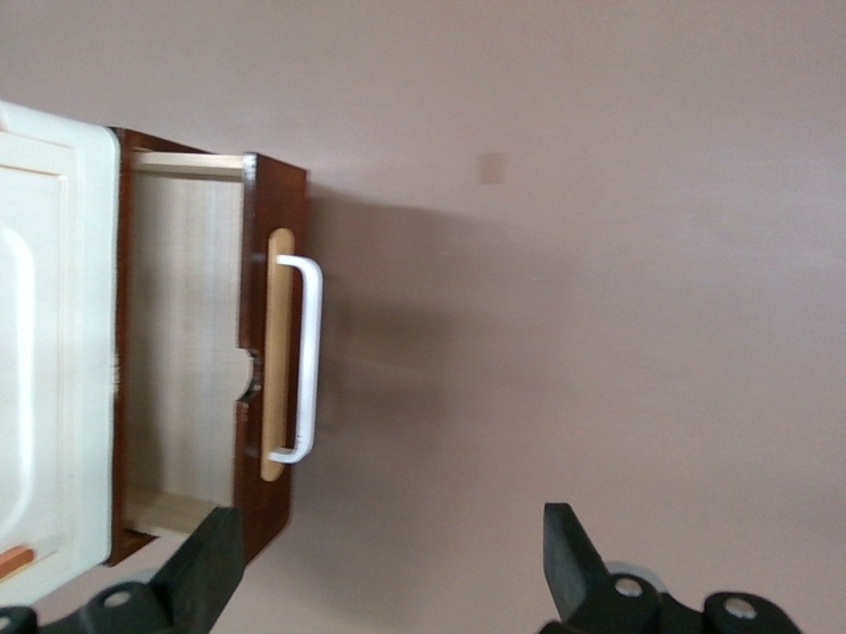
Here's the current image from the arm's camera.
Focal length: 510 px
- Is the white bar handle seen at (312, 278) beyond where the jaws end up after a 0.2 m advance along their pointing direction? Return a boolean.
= true
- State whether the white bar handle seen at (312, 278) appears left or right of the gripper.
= left
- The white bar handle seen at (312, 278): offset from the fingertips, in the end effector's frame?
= left 0.076 m; up 0.048 m; forward 0.253 m
